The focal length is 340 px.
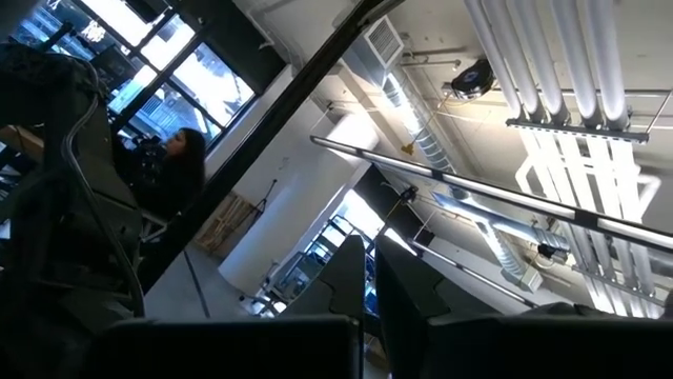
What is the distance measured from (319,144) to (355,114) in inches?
27.52

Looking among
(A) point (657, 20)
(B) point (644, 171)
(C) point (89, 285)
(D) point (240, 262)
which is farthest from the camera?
(D) point (240, 262)

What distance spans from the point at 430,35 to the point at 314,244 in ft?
10.931

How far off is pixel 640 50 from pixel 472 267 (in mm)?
3990

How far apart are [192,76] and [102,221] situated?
15.862 ft

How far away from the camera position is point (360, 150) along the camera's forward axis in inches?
166.53

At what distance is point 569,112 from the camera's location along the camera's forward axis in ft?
7.029

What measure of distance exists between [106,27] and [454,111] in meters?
3.885

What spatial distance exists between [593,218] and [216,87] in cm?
446.4

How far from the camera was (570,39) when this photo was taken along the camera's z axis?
1.589m

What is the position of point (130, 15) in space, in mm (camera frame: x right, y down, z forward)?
(-2356, -2012, 3820)

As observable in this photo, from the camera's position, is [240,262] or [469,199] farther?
[240,262]

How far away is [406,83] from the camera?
11.160 ft

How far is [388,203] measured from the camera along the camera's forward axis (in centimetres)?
573.4

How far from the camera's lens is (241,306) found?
4.407 metres

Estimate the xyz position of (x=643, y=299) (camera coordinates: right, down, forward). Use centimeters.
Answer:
(299.2, 104.7, 331.4)

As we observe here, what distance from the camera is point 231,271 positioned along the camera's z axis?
4839 millimetres

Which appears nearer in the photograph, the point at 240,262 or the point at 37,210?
the point at 37,210

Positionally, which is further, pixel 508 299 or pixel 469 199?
pixel 508 299

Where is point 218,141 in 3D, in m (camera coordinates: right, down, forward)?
(-1.705, -0.725, 4.810)

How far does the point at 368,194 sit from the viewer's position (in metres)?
5.646

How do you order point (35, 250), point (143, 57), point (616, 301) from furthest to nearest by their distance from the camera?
point (143, 57) > point (616, 301) > point (35, 250)

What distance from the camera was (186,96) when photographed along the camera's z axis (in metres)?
4.452
